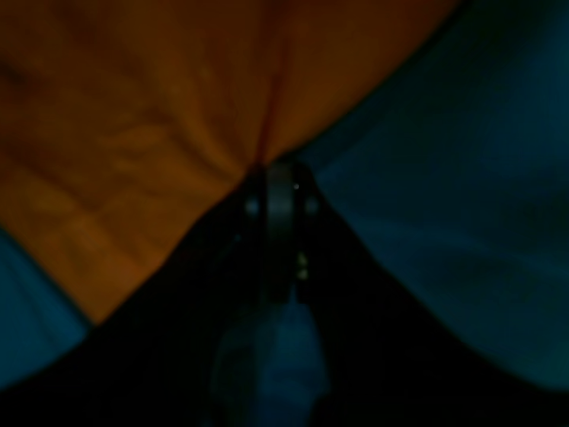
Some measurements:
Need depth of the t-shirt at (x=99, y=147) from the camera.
About 12.4 centimetres from the camera.
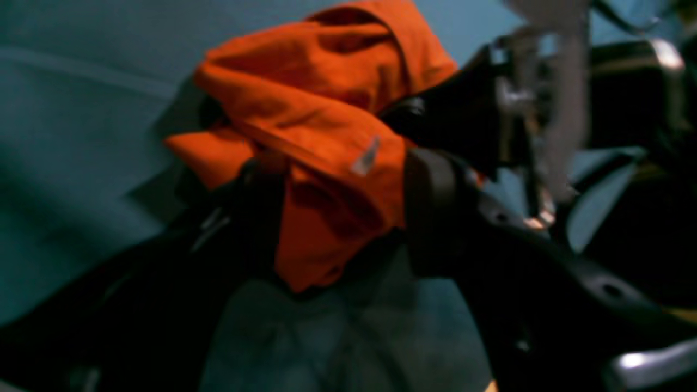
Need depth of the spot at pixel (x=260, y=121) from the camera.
About 15.1 centimetres from the camera.
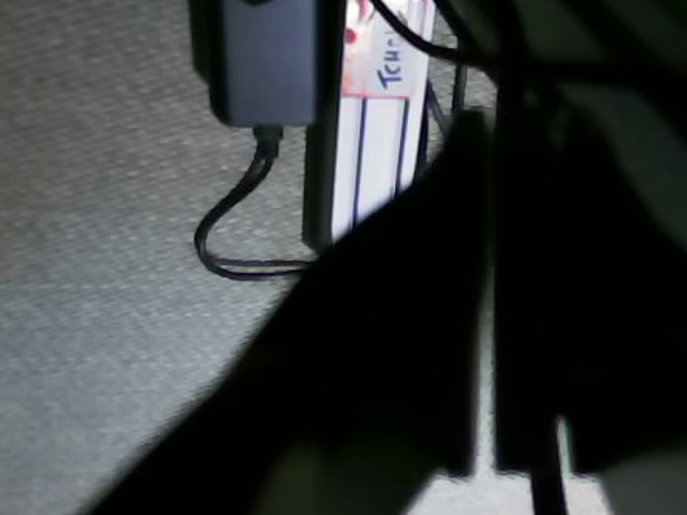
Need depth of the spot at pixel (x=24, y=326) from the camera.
About 78.6 centimetres from the camera.
